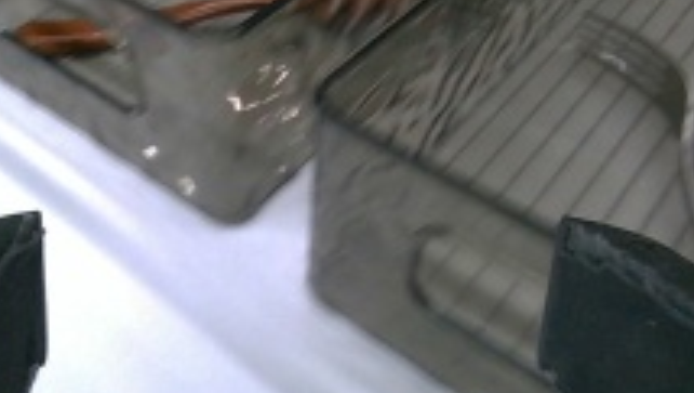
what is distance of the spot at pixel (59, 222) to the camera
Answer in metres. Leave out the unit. 0.226
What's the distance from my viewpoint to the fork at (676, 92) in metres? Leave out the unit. 0.286
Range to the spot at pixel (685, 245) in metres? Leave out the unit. 0.240
